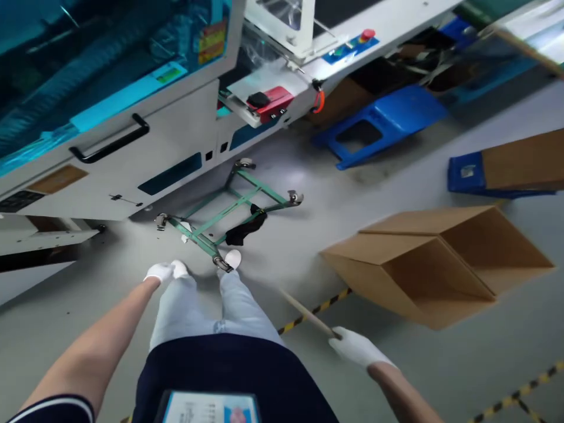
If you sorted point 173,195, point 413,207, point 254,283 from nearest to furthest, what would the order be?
point 173,195
point 254,283
point 413,207

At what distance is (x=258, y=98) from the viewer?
1.806 feet

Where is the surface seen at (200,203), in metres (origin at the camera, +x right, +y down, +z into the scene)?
(-0.557, -0.078, 1.233)

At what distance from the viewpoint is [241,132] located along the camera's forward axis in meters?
0.929

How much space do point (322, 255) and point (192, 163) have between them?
1.215m

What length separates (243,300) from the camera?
69.9 cm

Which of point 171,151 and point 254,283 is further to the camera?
point 254,283

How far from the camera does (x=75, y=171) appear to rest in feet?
1.122

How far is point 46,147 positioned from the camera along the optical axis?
292mm

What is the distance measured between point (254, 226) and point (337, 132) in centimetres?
100.3

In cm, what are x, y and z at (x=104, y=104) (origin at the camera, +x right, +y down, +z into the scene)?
(-41.1, -35.6, 32.8)

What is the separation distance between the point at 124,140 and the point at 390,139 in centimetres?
144.4

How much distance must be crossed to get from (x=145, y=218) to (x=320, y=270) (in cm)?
136.7

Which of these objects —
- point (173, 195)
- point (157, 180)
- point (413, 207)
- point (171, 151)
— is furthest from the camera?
point (413, 207)

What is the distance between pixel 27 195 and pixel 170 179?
63.8 cm

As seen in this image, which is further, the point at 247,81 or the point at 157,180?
the point at 157,180

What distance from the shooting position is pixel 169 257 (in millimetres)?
1155

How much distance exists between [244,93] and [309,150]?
1082mm

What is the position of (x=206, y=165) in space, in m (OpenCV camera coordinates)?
(-0.414, -0.362, 1.004)

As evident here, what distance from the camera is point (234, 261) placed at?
4.050 feet

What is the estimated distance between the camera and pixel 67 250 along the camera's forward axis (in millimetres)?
866

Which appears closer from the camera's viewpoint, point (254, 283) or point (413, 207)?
point (254, 283)

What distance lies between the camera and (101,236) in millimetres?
972
